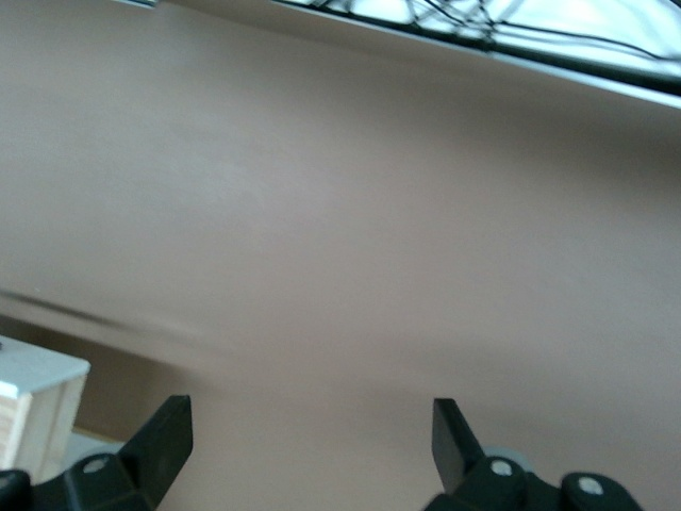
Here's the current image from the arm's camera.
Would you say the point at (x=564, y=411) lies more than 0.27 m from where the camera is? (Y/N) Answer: Y
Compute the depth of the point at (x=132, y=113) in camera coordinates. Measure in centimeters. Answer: Maybe 49.4 cm.
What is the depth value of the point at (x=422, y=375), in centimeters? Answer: Estimated at 47.0 cm.
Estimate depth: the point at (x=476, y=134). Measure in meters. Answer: I'd say 0.468 m.
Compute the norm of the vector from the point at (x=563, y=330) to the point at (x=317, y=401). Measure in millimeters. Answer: Roughly 291 mm in a straight line.
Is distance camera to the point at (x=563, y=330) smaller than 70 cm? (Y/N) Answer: Y
